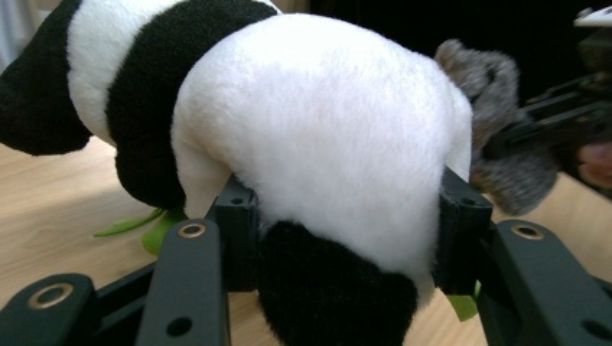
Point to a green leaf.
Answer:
(155, 228)

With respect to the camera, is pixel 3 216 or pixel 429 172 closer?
pixel 429 172

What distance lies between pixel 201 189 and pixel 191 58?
5.3cm

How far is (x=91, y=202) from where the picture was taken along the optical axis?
0.219m

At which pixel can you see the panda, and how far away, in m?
(325, 144), 0.081 m

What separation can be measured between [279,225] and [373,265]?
0.087ft

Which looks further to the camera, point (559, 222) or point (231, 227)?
point (559, 222)

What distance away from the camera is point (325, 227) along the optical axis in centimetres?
8.2

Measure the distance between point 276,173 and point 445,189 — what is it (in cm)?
4.5

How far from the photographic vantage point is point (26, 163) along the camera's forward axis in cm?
22.8

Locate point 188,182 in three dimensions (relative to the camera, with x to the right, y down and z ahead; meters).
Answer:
(-0.040, 0.003, 0.105)

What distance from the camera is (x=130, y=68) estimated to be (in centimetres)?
12.3

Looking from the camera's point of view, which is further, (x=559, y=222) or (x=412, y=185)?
(x=559, y=222)

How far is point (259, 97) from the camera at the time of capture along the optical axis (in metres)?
0.083

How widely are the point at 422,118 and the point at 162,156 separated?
0.099 metres

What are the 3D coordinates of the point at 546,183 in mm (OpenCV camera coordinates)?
(199, 9, 257)

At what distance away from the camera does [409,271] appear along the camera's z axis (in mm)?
82

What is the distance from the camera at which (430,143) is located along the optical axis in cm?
8.1

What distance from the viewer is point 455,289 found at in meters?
0.081
